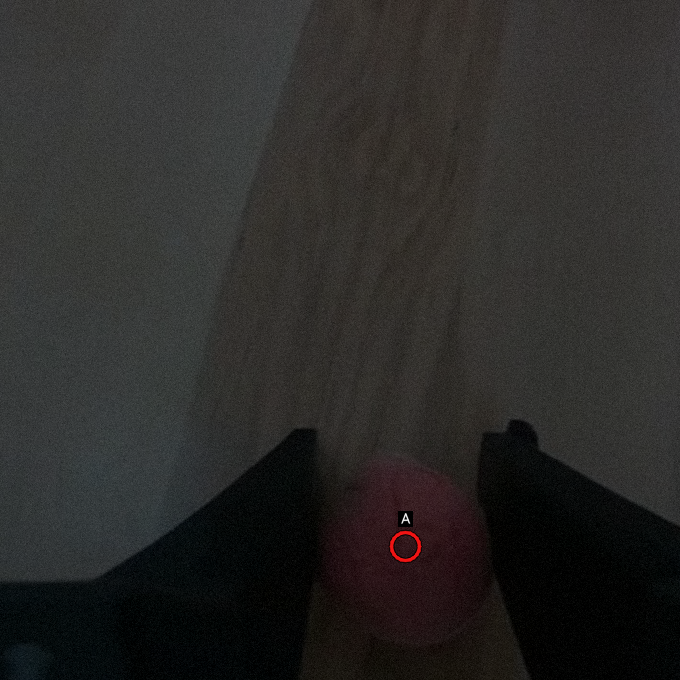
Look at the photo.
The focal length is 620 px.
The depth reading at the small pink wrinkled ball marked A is 89mm.
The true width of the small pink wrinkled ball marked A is 26mm.
